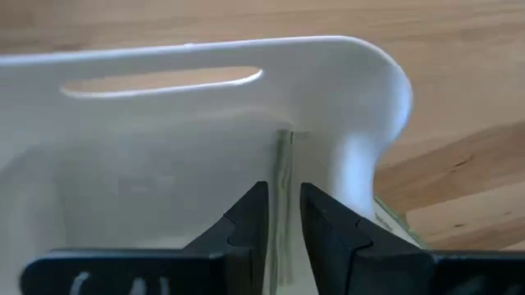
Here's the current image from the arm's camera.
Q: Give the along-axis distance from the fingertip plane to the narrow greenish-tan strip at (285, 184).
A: Approx. 3.8 centimeters
